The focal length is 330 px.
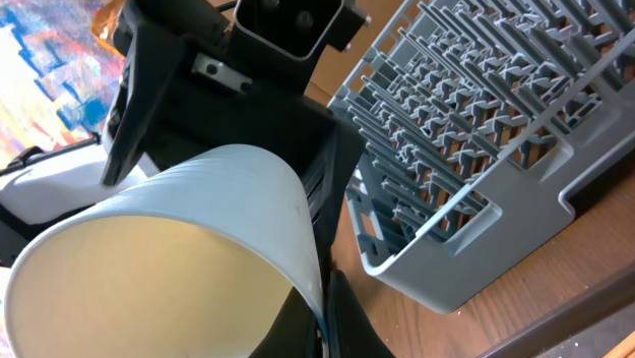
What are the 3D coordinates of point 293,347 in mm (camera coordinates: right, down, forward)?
(-4, 29, 57)

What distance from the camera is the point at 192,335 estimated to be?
4.68 inches

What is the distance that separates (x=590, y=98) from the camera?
0.237m

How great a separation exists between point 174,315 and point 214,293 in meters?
0.016

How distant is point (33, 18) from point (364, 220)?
3.186 feet

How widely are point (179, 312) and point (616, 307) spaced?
0.936 ft

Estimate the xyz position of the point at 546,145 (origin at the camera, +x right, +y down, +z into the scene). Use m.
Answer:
(0.177, -0.026, 0.255)

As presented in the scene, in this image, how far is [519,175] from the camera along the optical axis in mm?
263

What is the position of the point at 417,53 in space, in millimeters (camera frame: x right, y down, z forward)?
(196, -247, 647)

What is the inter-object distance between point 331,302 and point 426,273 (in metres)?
0.266

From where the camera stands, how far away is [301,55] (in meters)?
0.167

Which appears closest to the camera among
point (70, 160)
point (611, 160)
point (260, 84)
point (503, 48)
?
point (260, 84)

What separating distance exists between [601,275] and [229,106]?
296 millimetres

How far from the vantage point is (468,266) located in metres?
0.309

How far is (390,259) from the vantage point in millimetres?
309

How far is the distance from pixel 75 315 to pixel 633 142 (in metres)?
0.357

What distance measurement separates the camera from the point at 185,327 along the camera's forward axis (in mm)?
119

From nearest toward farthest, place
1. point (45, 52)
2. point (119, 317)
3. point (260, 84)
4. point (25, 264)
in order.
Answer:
point (25, 264) < point (119, 317) < point (260, 84) < point (45, 52)

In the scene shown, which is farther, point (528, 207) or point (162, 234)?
point (528, 207)

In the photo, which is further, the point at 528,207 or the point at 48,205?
the point at 48,205

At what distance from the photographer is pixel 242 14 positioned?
155mm

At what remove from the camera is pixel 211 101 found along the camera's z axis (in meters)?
0.172

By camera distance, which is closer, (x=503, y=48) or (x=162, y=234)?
(x=162, y=234)
